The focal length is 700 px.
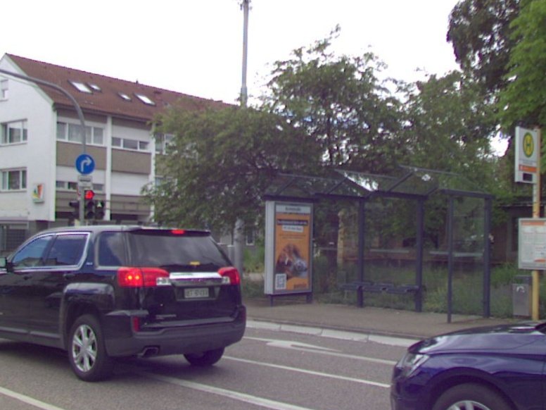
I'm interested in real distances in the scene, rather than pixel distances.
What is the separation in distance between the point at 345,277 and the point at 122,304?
43.2ft

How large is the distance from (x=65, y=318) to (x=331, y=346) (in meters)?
5.22

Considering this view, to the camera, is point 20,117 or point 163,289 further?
point 20,117

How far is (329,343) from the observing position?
11893mm

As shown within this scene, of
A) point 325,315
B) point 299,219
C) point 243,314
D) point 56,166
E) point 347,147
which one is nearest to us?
point 243,314

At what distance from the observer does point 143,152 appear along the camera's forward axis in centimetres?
4832

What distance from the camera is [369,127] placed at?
54.6ft

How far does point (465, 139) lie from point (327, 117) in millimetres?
4491

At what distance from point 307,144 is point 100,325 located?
11023mm

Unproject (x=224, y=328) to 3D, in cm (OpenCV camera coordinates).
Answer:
(-54, 134, 776)

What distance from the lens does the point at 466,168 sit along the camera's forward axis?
17.3 metres

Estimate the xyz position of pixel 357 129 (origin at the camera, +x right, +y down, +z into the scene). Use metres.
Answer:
(2.02, -1.74, 16.92)

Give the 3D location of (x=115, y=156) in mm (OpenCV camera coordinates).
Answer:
(-10214, -3033, 45440)

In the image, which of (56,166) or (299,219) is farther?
(56,166)

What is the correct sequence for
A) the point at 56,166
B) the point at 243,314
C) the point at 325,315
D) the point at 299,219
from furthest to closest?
the point at 56,166 > the point at 299,219 > the point at 325,315 > the point at 243,314

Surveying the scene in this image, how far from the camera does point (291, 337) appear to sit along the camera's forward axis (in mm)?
12500

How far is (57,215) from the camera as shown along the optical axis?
41.8m

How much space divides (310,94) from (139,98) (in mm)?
36653

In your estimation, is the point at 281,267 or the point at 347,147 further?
the point at 347,147

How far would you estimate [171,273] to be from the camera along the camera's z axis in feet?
24.3

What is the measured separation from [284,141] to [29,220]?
29995mm

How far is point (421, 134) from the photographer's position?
17516 mm

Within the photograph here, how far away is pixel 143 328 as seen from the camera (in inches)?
280
